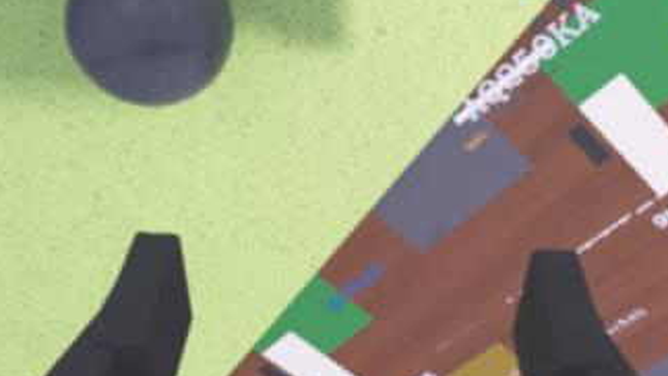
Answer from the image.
The spot at column 317, row 32 and the spot at column 197, row 19 differ in depth, and the closer of them is the spot at column 197, row 19.
The ball near column 149, row 23 and the spot at column 526, row 60 differ in depth, and the closer of them is the ball near column 149, row 23.
The spot at column 234, row 352 and the spot at column 520, row 100 differ in depth, and the closer of them is the spot at column 520, row 100.
The distance from the camera to the spot at column 71, row 182 is 23.7 cm.
The spot at column 294, row 114 is at a depth of 22.3 cm.
Measured in 3D, the distance from the ball near column 149, row 23 to the spot at column 294, row 114 is 6.7 cm.
